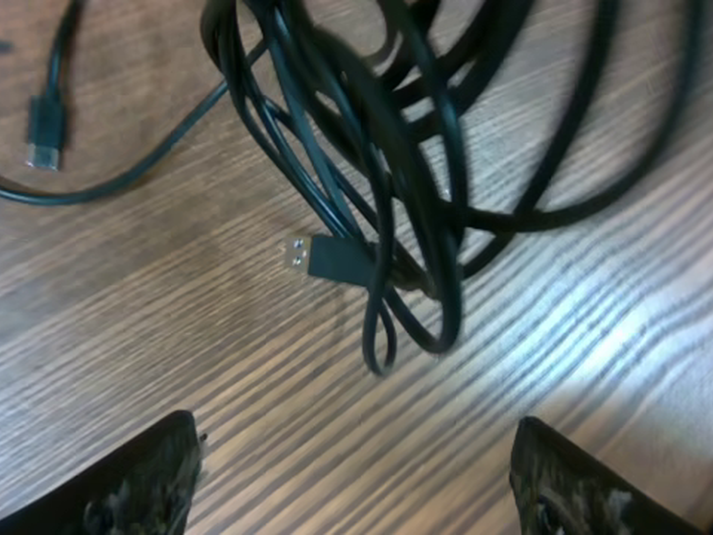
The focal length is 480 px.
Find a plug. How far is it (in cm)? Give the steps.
Position in the image: (45, 119)
Opposite edges: (46, 94), (46, 168)
Size in pixels = 168 − 94 = 74 px
True size ≈ 2.5 cm
Depth = focal length × true size / size in pixels = 480 × 2.5 / 74 = 16.2 cm
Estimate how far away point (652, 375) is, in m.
0.25
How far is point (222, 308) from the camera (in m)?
0.18
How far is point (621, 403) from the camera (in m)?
0.24
